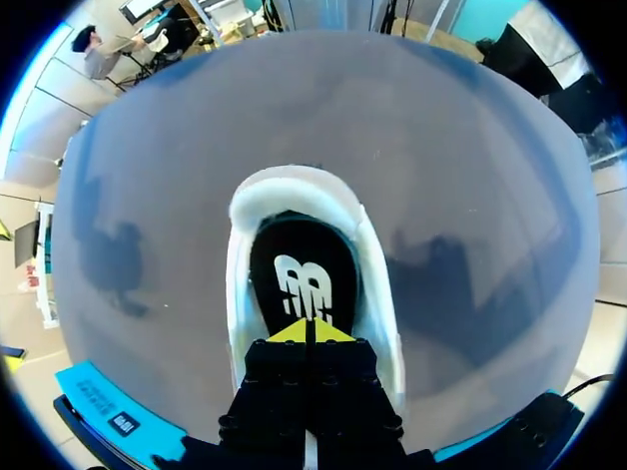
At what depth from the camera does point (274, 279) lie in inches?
4.40

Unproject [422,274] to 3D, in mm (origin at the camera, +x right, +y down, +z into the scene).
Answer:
(102, 37, 175)

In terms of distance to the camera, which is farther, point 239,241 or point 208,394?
point 208,394

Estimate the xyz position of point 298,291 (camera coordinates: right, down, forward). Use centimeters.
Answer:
(-0.8, 3.1, 11.3)

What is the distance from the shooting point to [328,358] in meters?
0.073

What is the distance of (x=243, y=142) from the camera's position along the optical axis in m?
0.199

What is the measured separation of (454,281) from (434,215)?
0.070 meters

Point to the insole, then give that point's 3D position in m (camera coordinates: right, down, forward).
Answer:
(302, 278), at (-0.006, 0.023, 0.110)

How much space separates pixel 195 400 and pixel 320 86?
1.402 feet

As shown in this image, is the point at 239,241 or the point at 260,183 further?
the point at 239,241

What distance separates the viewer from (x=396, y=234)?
7.10 inches

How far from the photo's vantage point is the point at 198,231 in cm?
19.6

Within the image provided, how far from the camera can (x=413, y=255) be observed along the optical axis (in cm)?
17.8

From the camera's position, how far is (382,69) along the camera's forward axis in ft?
0.632

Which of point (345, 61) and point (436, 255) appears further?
point (345, 61)

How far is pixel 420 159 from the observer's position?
0.183 m

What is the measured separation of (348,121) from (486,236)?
192 millimetres

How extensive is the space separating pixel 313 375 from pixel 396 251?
0.142 m
